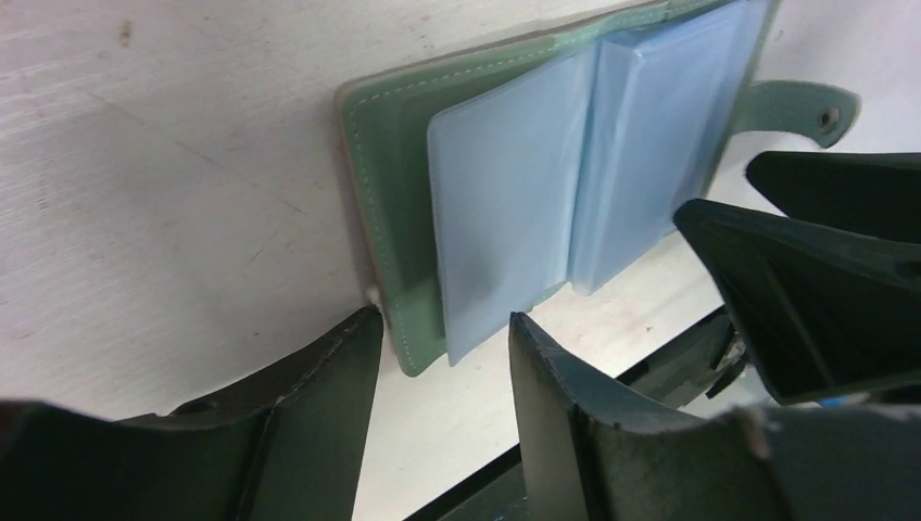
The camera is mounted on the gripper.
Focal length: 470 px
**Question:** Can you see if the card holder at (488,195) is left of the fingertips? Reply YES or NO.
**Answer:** NO

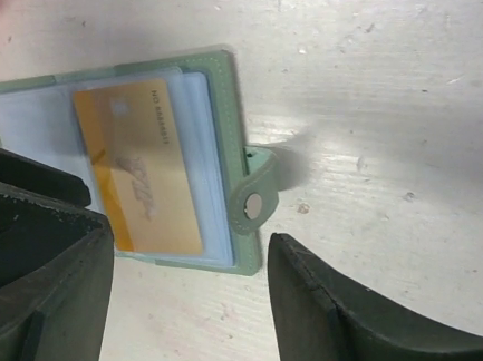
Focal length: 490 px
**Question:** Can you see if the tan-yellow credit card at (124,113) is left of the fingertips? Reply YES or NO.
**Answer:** YES

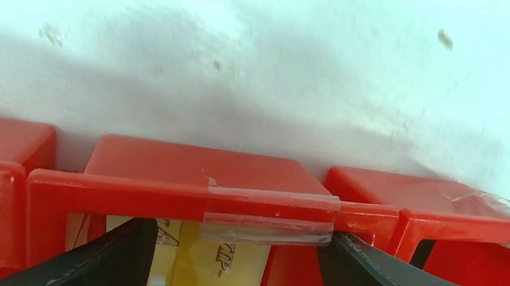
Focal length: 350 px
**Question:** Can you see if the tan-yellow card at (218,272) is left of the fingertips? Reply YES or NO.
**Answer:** YES

